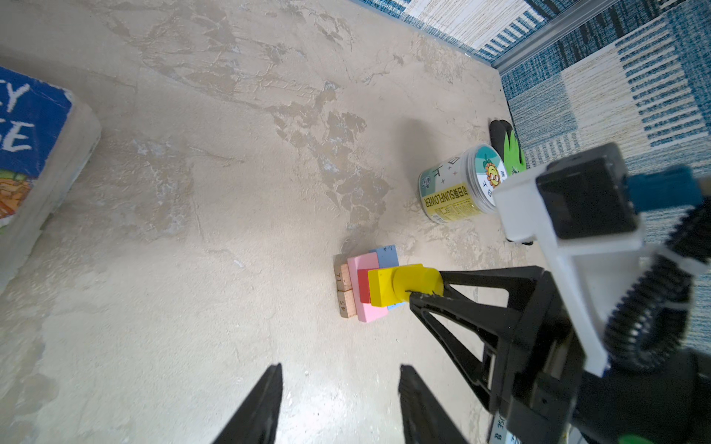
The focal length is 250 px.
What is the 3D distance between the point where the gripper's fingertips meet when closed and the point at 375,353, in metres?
0.205

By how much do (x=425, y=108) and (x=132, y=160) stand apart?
39.7 cm

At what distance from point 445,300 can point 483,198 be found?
0.558ft

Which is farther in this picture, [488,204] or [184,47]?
[488,204]

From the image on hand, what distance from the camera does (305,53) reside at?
30.4 cm

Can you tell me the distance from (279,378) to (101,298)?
0.163 metres

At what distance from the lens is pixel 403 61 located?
0.410 meters

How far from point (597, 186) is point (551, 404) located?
9.0 cm

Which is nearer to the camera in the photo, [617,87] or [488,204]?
[488,204]

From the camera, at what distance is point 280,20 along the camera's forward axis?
0.295m

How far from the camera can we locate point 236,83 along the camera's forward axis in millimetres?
250

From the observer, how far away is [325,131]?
0.296 metres

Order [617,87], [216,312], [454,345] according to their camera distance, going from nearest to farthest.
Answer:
[454,345] < [216,312] < [617,87]

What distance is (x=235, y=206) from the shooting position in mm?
226

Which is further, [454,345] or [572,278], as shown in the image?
[454,345]

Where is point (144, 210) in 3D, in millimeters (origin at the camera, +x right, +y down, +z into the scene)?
(-151, -3, 191)

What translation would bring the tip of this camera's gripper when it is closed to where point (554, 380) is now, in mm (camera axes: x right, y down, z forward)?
(97, 19, 18)

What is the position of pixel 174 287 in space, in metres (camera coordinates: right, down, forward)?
(-0.128, 0.052, 0.191)

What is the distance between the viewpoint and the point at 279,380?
8.7 cm

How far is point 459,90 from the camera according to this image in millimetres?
492

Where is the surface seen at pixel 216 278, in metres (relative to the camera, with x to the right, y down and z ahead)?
(-0.104, 0.050, 0.207)

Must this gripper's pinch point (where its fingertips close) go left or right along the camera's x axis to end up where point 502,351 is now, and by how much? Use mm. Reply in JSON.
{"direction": "right", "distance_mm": 88}

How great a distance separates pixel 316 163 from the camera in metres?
0.281

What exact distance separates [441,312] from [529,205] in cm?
9.2

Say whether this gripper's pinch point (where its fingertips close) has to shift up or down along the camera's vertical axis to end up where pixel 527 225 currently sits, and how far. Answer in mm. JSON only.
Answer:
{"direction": "up", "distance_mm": 46}

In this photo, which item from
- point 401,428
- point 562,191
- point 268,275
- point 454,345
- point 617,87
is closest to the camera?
point 562,191

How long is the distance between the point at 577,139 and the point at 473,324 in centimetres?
63.3
